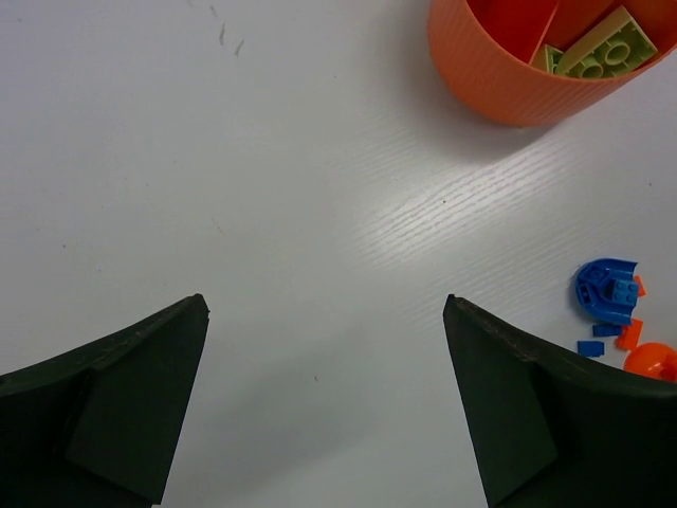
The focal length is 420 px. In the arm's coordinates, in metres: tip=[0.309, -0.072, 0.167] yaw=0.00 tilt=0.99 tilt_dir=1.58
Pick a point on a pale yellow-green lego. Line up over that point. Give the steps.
Pale yellow-green lego: at (617, 47)
Going straight down, the gripper lands at: (334, 305)
Offset right in the picture ≈ 0.177 m
Offset up in the picture ≈ 0.156 m
Picture right, in the arm's axes = (cos(yaw), sin(yaw)) = (cos(0.00), sin(0.00)) = (1.000, 0.000)
Picture up, in the arm's axes = (-sin(yaw), cos(yaw)) = (0.000, 1.000)
Move = offset right × picture right + offset up × picture up = 0.177 × (1.000, 0.000) + 0.156 × (0.000, 1.000) = (0.177, 0.156) m
Target = tip + move = (0.309, -0.072) + (0.177, 0.156) = (0.486, 0.084) m
Length of the move = √(0.177² + 0.156²) = 0.236 m
Lined up already (within 0.02 m)? 0.236 ≥ 0.02, so no
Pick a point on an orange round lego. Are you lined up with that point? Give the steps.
Orange round lego: at (652, 360)
Going straight down, the gripper lands at: (334, 305)
Offset right in the picture ≈ 0.237 m
Offset up in the picture ≈ -0.043 m
Picture right, in the arm's axes = (cos(yaw), sin(yaw)) = (cos(0.00), sin(0.00)) = (1.000, 0.000)
Picture up, in the arm's axes = (-sin(yaw), cos(yaw)) = (0.000, 1.000)
Move = offset right × picture right + offset up × picture up = 0.237 × (1.000, 0.000) + (-0.043) × (0.000, 1.000) = (0.237, -0.043) m
Target = tip + move = (0.309, -0.072) + (0.237, -0.043) = (0.546, -0.115) m
Length of the move = √(0.237² + (-0.043)²) = 0.241 m
Lined up (within 0.02 m)? 0.241 ≥ 0.02, so no
